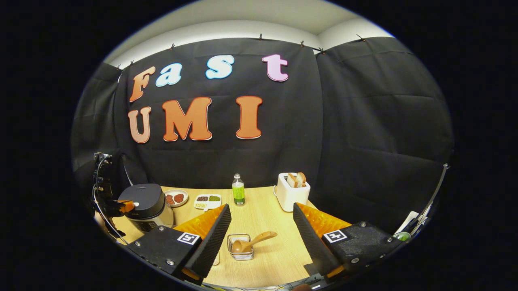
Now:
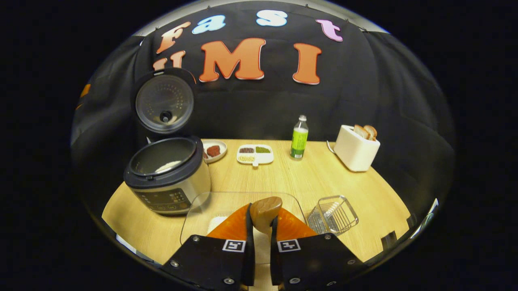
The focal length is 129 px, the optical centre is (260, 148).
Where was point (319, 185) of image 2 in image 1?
[250, 226]
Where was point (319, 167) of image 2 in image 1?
[257, 211]
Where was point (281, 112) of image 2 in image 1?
[230, 165]
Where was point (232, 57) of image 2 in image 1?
[186, 119]
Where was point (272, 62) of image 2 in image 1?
[218, 120]
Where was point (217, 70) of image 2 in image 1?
[176, 131]
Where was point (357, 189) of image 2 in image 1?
[286, 228]
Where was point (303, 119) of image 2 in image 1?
[237, 177]
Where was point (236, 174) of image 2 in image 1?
[193, 216]
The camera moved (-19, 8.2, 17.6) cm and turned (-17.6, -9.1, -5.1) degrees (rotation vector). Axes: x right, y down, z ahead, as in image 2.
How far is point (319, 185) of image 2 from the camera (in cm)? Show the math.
In image 1: (250, 226)
Lens distortion: too large to triangulate
Depth: about 39.7 cm
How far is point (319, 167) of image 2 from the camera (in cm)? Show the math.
In image 1: (257, 211)
Lens distortion: too large to triangulate
Depth: about 49.7 cm
